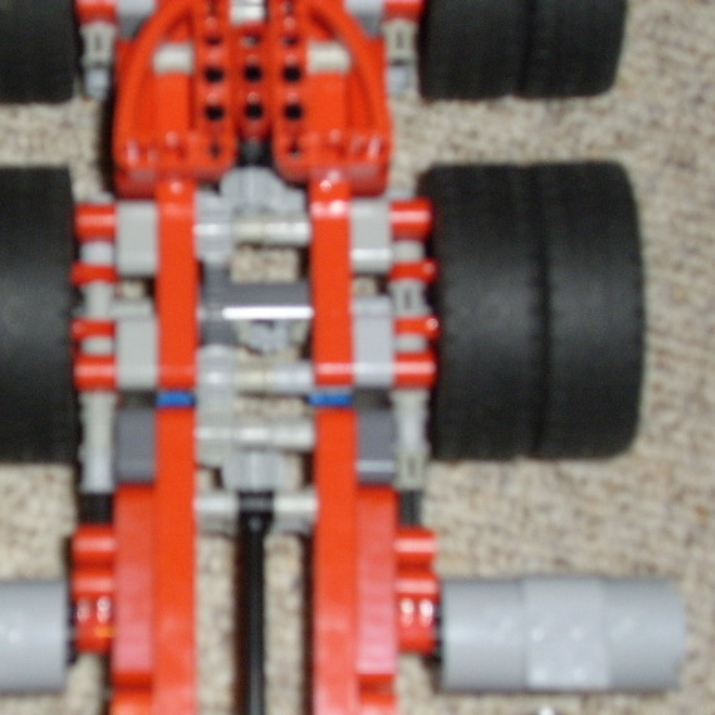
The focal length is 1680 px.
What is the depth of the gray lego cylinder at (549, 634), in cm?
33.9
